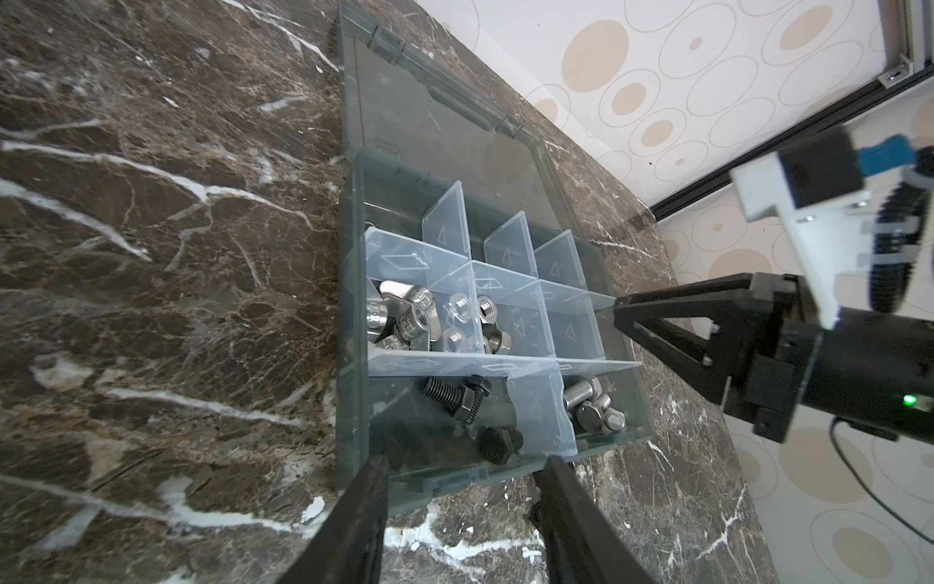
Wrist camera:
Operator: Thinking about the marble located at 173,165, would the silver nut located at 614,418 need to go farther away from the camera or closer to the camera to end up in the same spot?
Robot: Closer
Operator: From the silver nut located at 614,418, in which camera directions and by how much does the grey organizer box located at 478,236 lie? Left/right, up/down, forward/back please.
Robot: 4.9in to the left, then 6.2in up, then 0.7in forward
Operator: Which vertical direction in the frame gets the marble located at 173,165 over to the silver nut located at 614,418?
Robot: Down
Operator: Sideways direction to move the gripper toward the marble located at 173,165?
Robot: Left
